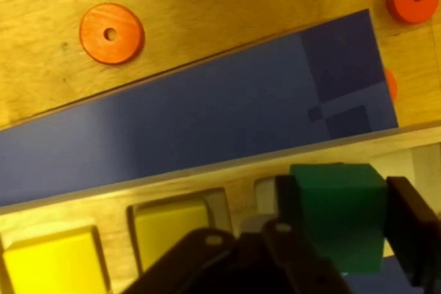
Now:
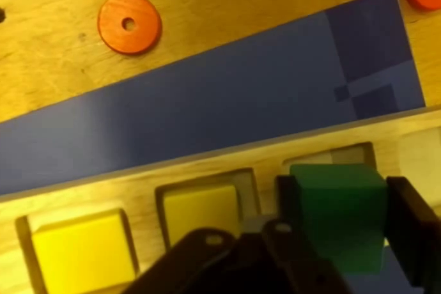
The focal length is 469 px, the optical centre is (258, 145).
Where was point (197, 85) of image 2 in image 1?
[170, 105]
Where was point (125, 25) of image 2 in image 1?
[107, 36]
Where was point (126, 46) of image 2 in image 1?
[107, 57]
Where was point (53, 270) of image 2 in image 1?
[24, 287]
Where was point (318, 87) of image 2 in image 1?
[292, 108]
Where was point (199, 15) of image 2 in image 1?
[182, 26]
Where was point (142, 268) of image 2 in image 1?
[114, 284]
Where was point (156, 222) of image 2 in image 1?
[127, 241]
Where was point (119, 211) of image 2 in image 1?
[91, 228]
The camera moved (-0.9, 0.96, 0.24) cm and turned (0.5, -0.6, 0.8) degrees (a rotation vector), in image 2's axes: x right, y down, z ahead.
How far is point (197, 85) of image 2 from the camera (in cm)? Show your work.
Match in image 1: (170, 105)
Lens distortion: small
With the camera's turn undone = (170, 105) rotated by (-0.5, 0.6, -0.8) degrees = (175, 110)
Disparity in y = 110 - 85 = 25 px
Pixels from centre = 110 - 145 = -35 px
Depth = (focal length * move down - pixels from centre * move ahead) / disparity = (469 * 0.96 - (-35) * 0.24) / 25 = (450.24 - (-8.4)) / 25 = 458.64 / 25 = 18.3 cm
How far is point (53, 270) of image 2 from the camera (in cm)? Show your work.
Match in image 1: (24, 287)
Lens distortion: small
With the camera's turn undone = (24, 287) rotated by (-0.5, 0.6, -0.8) degrees = (32, 294)
Disparity in y = 294 - 270 = 24 px
Pixels from centre = 294 - 145 = 149 px
Depth = (focal length * move down - pixels from centre * move ahead) / disparity = (469 * 0.96 - 149 * 0.24) / 24 = (450.24 - 35.76) / 24 = 414.48 / 24 = 17.3 cm
